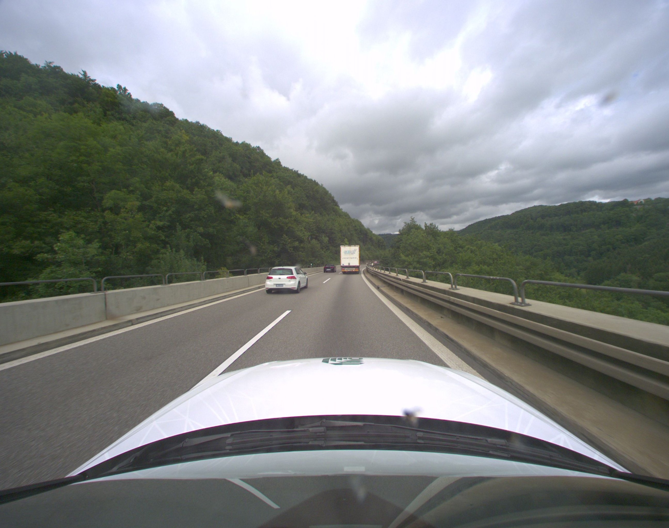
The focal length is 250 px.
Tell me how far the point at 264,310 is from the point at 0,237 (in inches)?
849

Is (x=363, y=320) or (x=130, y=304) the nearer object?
(x=363, y=320)

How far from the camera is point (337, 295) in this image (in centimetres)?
1185

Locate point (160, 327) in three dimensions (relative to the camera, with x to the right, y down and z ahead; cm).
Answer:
(-441, 158, 618)

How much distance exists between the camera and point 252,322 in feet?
21.4

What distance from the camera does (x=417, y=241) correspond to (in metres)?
63.7

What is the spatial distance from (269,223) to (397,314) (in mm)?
32401

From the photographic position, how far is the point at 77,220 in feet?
67.4

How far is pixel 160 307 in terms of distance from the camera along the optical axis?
8274 mm

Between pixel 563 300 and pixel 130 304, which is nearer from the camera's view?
pixel 130 304

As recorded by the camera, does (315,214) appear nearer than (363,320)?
No

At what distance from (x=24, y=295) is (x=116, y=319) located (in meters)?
20.7

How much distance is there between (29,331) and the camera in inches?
192

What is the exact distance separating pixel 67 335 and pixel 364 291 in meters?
10.8

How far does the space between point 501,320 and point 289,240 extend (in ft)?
110

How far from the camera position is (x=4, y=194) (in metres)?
19.7

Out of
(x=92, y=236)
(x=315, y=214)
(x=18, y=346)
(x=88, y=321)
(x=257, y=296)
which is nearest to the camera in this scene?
(x=18, y=346)

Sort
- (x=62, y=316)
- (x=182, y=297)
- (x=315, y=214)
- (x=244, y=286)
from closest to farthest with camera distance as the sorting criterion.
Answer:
1. (x=62, y=316)
2. (x=182, y=297)
3. (x=244, y=286)
4. (x=315, y=214)

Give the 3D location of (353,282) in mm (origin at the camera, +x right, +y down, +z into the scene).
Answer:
(1153, 1557, 19560)

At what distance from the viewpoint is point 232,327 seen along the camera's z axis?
235 inches

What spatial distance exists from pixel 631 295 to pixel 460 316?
61.9 meters

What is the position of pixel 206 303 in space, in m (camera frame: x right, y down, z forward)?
(-5.21, 1.58, 9.81)

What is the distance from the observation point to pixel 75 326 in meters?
5.75
